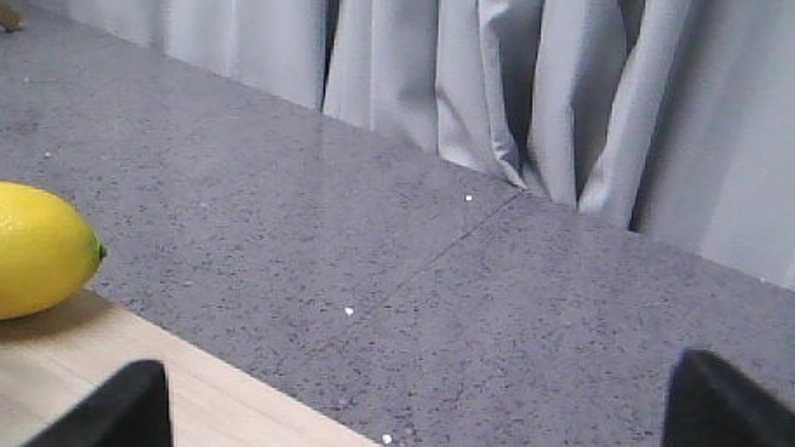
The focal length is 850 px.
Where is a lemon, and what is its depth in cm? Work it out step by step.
Location: (16, 246)
Endpoints: (7, 181), (34, 311)
Size in the image = √((34 - 7)² + (311 - 181)²) = 133 px
Physical size ≈ 6.1 cm
Depth = focal length × physical size / size in the image = 850 × 6.1 / 133 = 39.0 cm
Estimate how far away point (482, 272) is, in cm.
55.3
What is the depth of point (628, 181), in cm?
62.6
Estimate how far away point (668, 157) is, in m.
0.64
